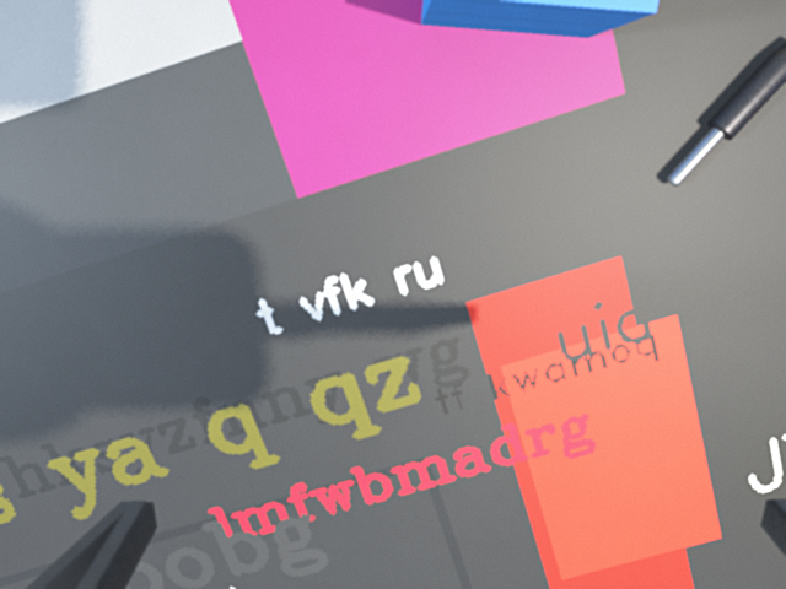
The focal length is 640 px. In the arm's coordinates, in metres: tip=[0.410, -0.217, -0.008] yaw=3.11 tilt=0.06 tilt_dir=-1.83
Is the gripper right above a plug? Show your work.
Plug: pixel (736, 112)
Spot straight below the gripper: (424, 328)
Offset right in the image: about 0.081 m
Offset up in the image: about 0.062 m
Image right, in the arm's axes = (cos(yaw), sin(yaw)) = (cos(3.11), sin(3.11)) = (-1.000, 0.032)
Image up, in the arm's axes = (-sin(yaw), cos(yaw)) = (-0.032, -1.000)
Move = offset right * image right + offset up * image up = 0.081 * (-1.000, 0.032) + 0.062 * (-0.032, -1.000) = (-0.083, -0.059) m
Goal = tip + move = (0.410, -0.217) + (-0.083, -0.059) = (0.327, -0.276) m
Length of the move = sqrt((-0.083)^2 + (-0.059)^2) = 0.102 m
Lined up (within 0.02 m)? 0.102 >= 0.02, so no
